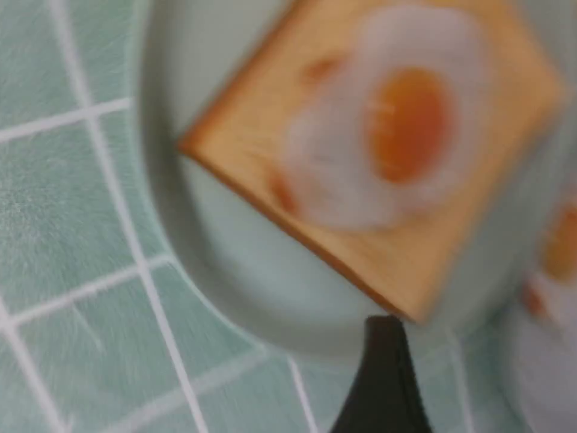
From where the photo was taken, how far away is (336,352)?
0.209m

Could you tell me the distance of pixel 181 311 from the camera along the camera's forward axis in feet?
0.615

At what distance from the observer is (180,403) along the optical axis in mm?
192

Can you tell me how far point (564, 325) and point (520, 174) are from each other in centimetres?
10.9

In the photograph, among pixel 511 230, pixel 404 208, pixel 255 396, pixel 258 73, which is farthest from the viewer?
pixel 511 230

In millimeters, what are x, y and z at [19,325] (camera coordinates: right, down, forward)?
(-78, 32, 161)

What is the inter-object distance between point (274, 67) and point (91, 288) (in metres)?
0.087

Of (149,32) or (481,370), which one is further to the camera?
(481,370)

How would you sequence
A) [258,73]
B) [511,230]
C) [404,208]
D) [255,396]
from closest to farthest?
1. [258,73]
2. [404,208]
3. [255,396]
4. [511,230]

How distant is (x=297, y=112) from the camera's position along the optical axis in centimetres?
15.4

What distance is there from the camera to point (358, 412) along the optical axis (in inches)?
3.39

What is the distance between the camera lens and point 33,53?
150 millimetres

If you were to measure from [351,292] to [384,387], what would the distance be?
127 millimetres

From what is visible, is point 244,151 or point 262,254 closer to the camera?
point 244,151

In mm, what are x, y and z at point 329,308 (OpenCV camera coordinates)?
(16, 36, 210)

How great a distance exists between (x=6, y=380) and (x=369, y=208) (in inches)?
4.70

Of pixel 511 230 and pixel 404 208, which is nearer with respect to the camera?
pixel 404 208

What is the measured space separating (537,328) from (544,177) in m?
0.088

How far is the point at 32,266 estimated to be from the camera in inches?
6.31

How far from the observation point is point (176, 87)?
16.4 centimetres

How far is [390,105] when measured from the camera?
0.542 feet

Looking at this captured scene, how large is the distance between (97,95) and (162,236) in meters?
0.045

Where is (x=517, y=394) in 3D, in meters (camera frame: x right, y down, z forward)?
(0.120, 0.093, 0.282)
